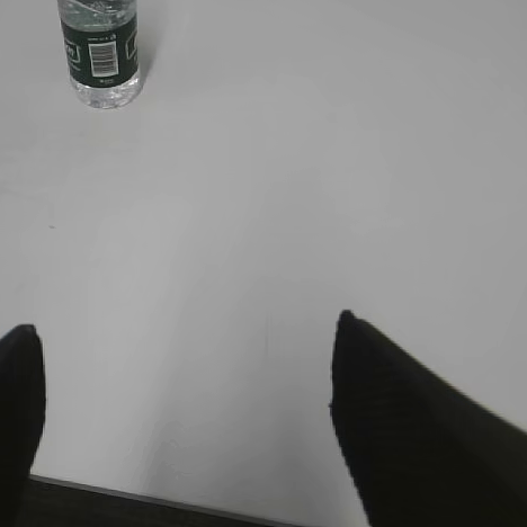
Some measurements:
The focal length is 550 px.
Laterally, the bottle seen at (98, 15) lies away from the gripper tips by six centimetres left.
Along where the gripper points, the separation between its tips and the bottle seen at (98, 15) is thirty-four centimetres.
For the fingers to point right at the bottle seen at (98, 15), the wrist-cam view says move up.
